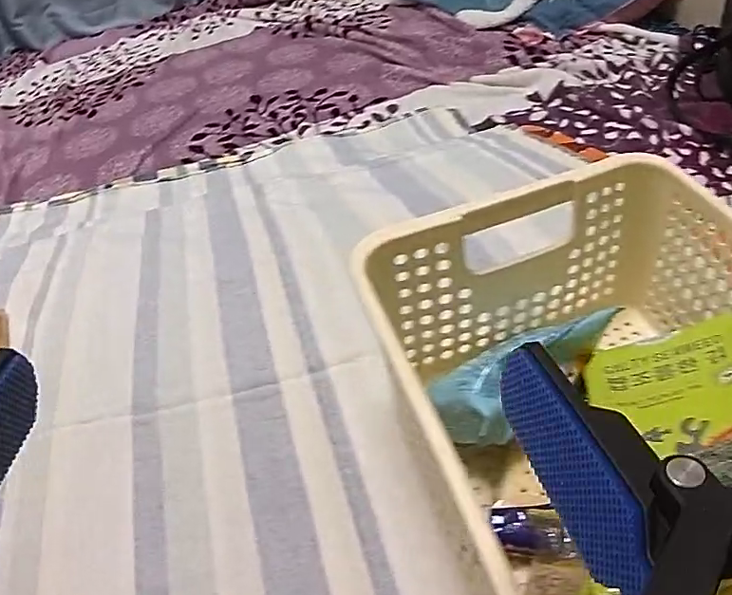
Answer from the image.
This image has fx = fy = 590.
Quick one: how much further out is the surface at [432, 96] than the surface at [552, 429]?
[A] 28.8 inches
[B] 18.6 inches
[A]
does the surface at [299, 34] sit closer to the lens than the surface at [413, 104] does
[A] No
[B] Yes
[A]
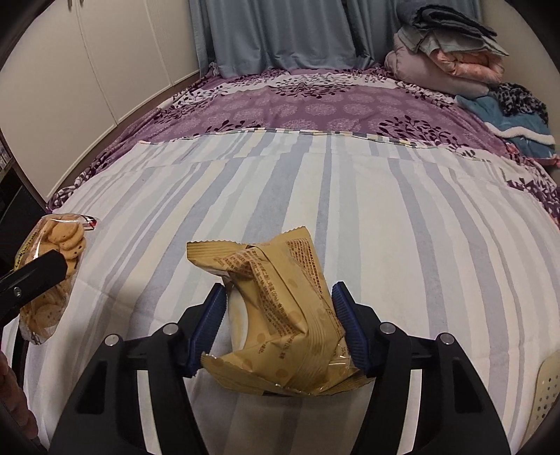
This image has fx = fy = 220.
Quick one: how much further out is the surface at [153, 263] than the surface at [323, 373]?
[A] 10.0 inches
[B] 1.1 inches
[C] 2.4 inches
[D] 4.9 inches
[D]
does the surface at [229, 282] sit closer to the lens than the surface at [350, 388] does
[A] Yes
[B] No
[B]
